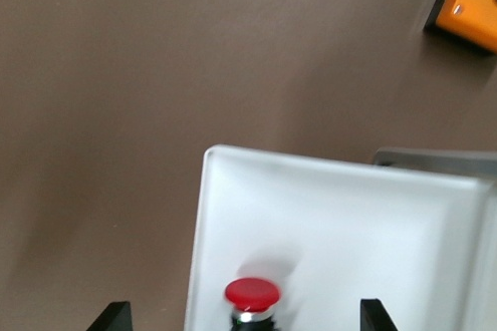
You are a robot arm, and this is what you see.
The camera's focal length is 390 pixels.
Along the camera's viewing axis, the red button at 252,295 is 0.25 m out.
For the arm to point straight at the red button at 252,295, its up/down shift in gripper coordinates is 0.03 m down.
